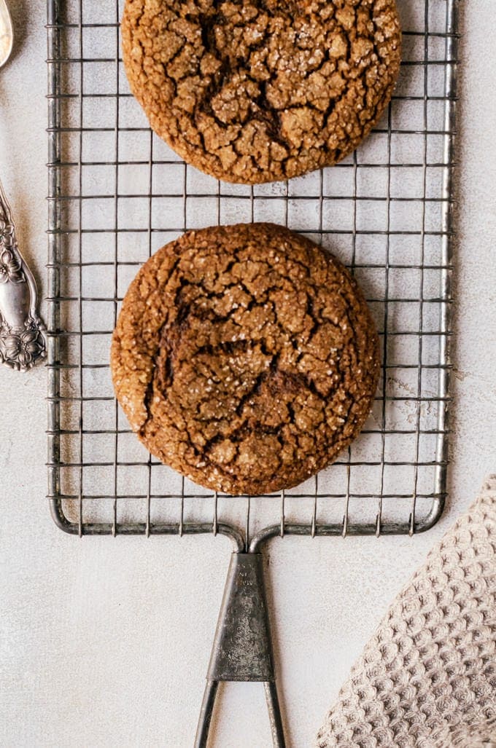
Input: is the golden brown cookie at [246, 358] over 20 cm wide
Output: no
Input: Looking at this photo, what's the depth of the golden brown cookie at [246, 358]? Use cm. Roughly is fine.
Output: 38 cm
